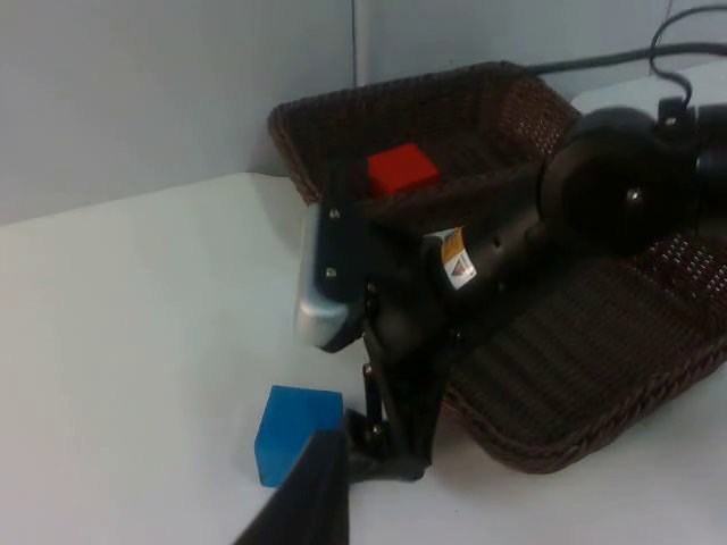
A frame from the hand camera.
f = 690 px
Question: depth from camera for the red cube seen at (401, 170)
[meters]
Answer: Roughly 0.630 metres from the viewpoint.

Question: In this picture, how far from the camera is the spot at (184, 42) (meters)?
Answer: 0.624 metres, roughly.

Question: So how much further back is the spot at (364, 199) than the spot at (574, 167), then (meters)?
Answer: That's about 0.375 metres.

